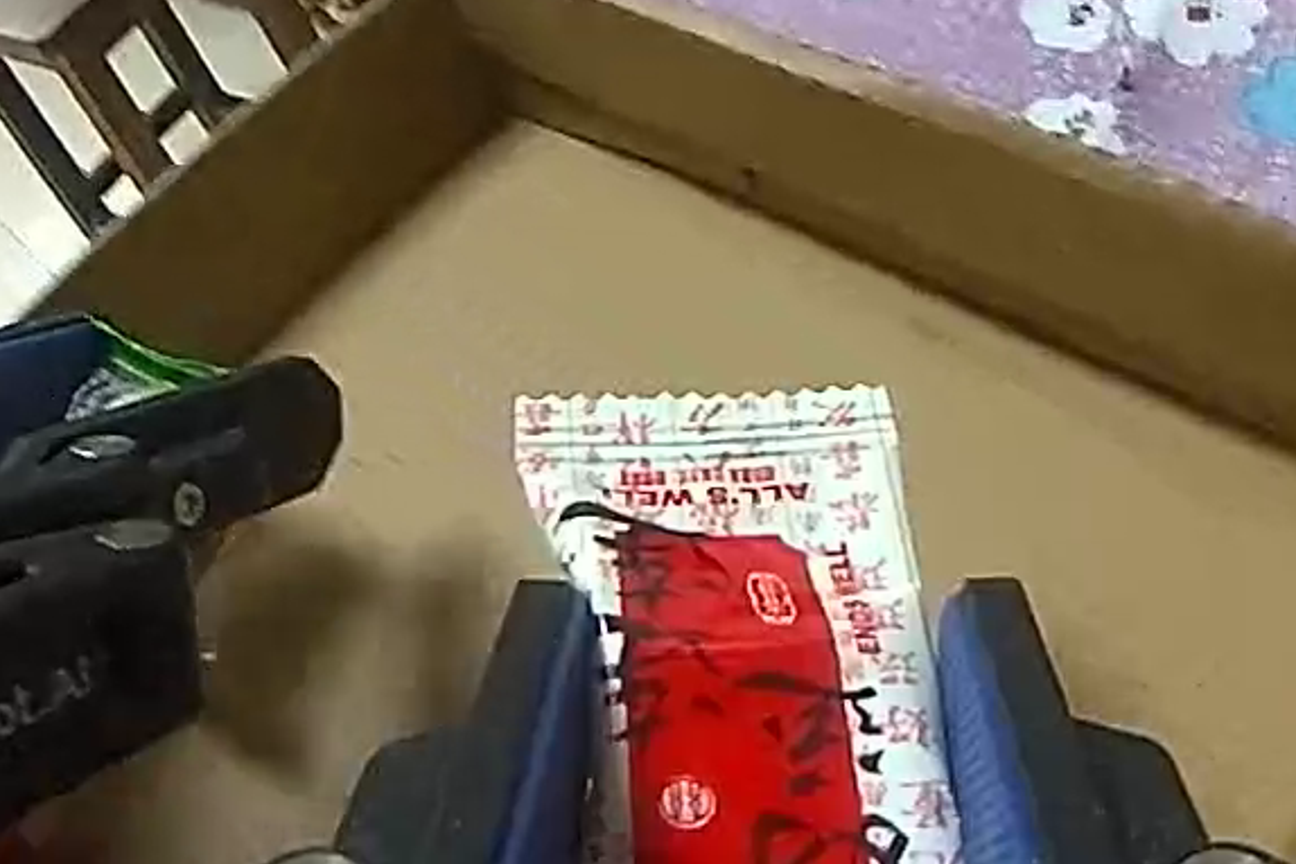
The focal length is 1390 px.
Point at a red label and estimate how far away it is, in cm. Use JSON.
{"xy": [746, 790], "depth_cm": 10.7}
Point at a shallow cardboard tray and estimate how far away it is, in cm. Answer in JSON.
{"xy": [1233, 445], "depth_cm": 18.2}
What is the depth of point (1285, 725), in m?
0.153
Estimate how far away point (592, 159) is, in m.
0.258
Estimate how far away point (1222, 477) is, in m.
0.179
